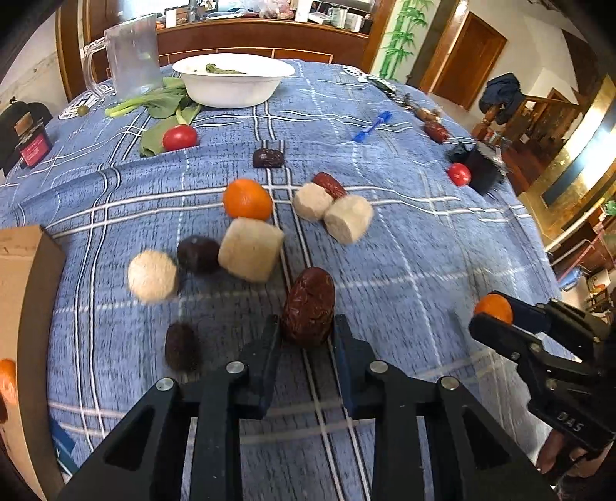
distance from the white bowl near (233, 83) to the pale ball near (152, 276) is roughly 0.210 m
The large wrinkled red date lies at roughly 0.113 m from the camera.
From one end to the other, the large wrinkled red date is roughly 0.042 m.
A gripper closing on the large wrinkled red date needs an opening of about 0.025 m.
